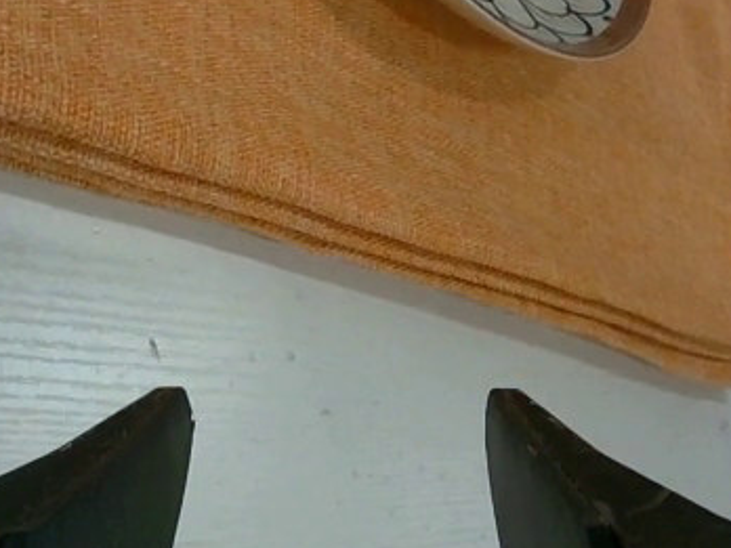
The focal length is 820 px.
What's the depth to the spot at (425, 162) (centimetres)?
Seen from the camera, the spot at (425, 162) lies at a depth of 28.5 cm.

Work out which of the spot at (652, 156) and the mat @ (230, 57) is closer to the camera.
When the spot at (652, 156) and the mat @ (230, 57) are compared by distance to the camera, the closer is the mat @ (230, 57).

Can you see whether the spot at (160, 456) or the spot at (360, 34) is farther from the camera?
Checking the spot at (160, 456) against the spot at (360, 34), the farther from the camera turns out to be the spot at (360, 34).

From the camera, how far is the spot at (114, 45) (centimetres)?
From the viewpoint of this photo, the spot at (114, 45) is 20.9 cm away.

Tell me the distance between the camera and the spot at (708, 64). Give it in centimetres.
From where the picture was taken, the spot at (708, 64) is about 45.6 cm away.

How far off is the spot at (272, 22) from whoever took this picture (centimetres)?
The scene depth at the spot at (272, 22) is 26.0 cm.

